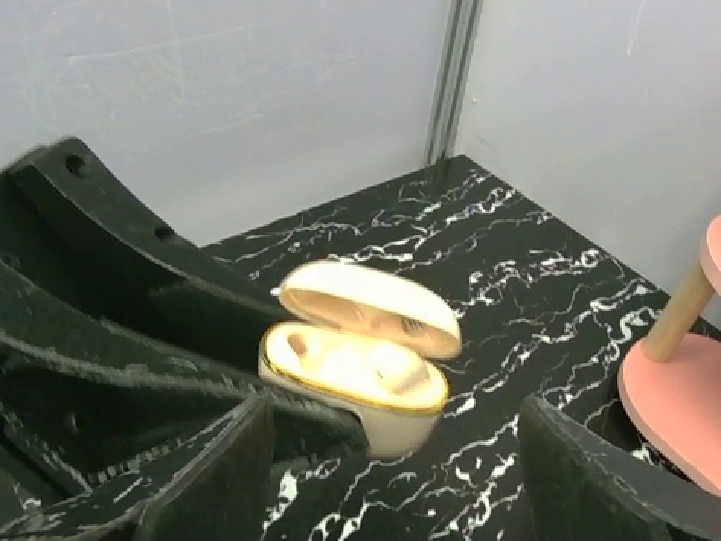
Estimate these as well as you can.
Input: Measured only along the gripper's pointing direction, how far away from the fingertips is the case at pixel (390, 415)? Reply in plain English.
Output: Around 0.7 cm forward.
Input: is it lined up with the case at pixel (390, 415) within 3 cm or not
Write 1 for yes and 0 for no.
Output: 1
